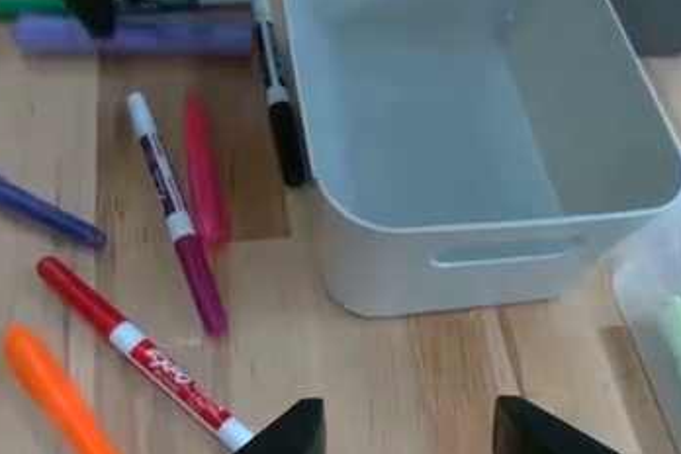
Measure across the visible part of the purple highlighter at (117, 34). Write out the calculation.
True size: about 12.0 cm
Edge pixels: (12, 33), (251, 36)
Size in the image = sqrt((251 - 12)^2 + (36 - 33)^2) = 239 px
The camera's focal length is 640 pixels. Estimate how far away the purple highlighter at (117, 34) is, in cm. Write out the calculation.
Depth = focal length * true size / size in the image = 640 * 12.0 / 239 = 32.1 cm
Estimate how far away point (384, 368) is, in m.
0.27
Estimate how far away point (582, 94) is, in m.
0.30
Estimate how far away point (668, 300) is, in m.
0.29
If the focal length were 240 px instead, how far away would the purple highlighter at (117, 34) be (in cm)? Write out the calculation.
Depth = focal length * true size / size in the image = 240 * 12.0 / 239 = 12.1 cm
